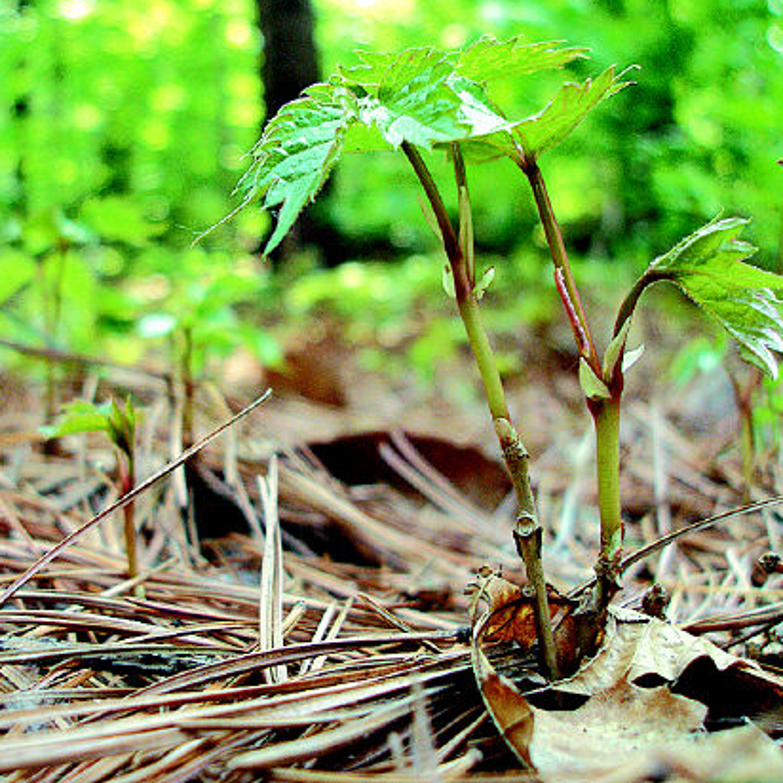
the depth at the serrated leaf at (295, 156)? 22.7 centimeters.
